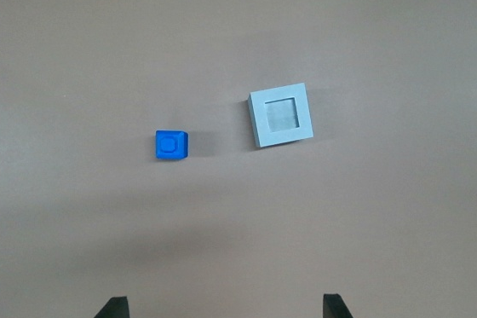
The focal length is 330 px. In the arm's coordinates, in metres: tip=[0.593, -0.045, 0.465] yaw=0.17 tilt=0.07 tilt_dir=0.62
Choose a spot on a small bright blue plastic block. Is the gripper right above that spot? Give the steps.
Small bright blue plastic block: at (171, 141)
Going straight down, the gripper lands at: (231, 184)
Gap right in the image ~ -0.095 m
Gap up in the image ~ 0.080 m
Image right, in the arm's axes = (cos(yaw), sin(yaw)) = (cos(0.17), sin(0.17)) = (0.986, 0.169)
Image up, in the arm's axes = (-sin(yaw), cos(yaw)) = (-0.169, 0.986)
Move = gap right * image right + gap up * image up = -0.095 * (0.986, 0.169) + 0.080 * (-0.169, 0.986) = (-0.107, 0.063) m
New position = tip + move = (0.593, -0.045) + (-0.107, 0.063) = (0.486, 0.018) m
Distance to move = sqrt((-0.107)**2 + 0.063**2) = 0.124 m
Lined up (within 0.02 m)? 0.124 >= 0.02, so no
